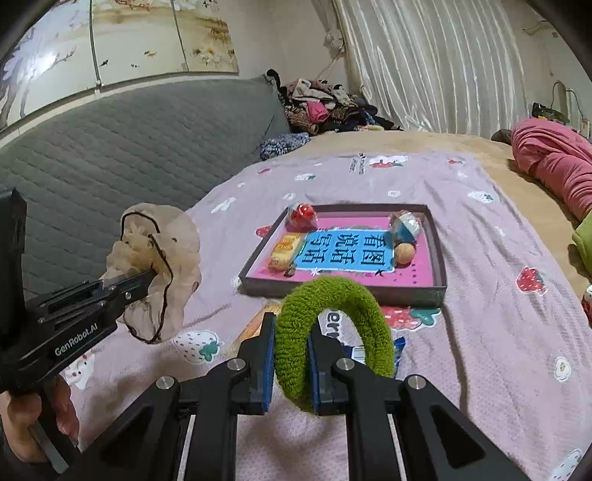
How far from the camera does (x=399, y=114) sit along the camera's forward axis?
197.2 centimetres

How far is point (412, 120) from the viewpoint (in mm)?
1964

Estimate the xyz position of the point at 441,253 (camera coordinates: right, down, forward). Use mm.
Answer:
(213, 15, 294)

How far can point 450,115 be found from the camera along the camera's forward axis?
183.2 centimetres

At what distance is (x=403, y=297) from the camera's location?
269 mm

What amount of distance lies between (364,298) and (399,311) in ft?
0.634

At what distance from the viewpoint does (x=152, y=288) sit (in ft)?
0.468

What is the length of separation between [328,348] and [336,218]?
0.421 m

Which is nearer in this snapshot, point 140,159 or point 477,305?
point 477,305

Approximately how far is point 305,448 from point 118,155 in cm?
88.0

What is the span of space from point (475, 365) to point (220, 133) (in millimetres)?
1229

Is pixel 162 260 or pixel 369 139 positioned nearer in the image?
pixel 162 260

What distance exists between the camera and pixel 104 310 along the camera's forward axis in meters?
0.096

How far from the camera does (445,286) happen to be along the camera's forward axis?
0.241m

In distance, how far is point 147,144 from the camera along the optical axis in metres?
0.681

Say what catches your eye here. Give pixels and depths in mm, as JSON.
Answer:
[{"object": "partly filled tray", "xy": [440, 259], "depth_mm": 291}]

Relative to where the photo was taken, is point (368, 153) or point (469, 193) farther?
point (368, 153)

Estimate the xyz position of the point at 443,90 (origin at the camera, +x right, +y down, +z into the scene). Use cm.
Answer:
(154.3, -161.6, 171.1)
